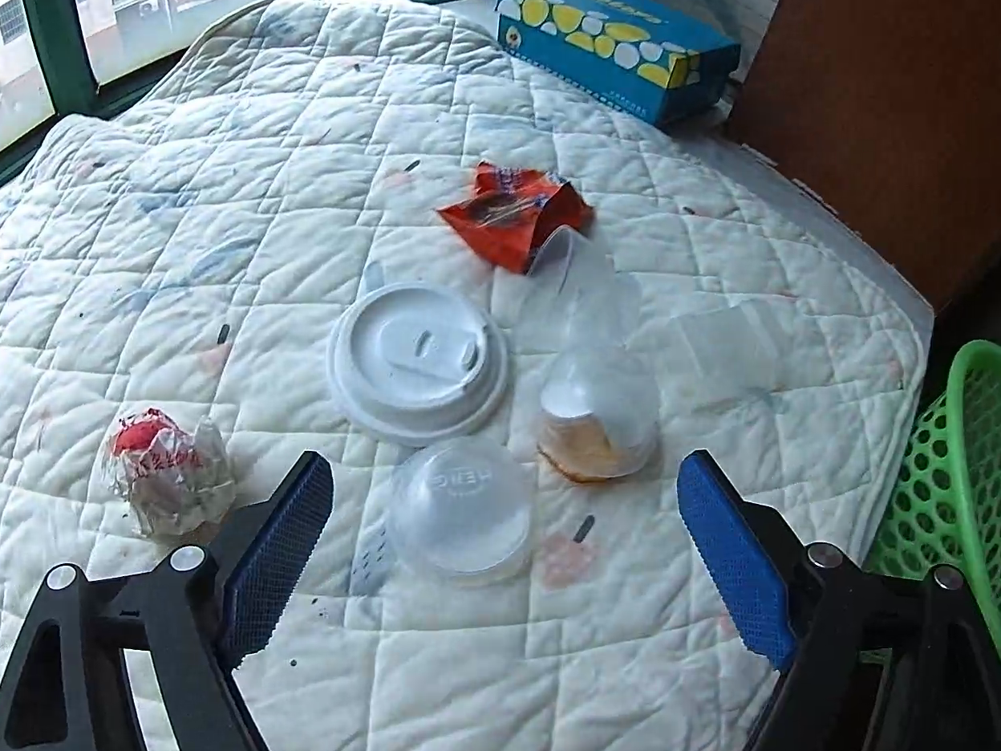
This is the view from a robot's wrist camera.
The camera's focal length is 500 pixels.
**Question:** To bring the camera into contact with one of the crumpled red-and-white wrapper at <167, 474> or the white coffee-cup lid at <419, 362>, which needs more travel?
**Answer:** The white coffee-cup lid

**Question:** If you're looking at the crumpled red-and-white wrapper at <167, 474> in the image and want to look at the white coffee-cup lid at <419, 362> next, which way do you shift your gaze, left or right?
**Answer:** Right

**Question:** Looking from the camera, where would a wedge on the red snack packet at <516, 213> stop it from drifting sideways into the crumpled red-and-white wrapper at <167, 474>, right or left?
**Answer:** Left

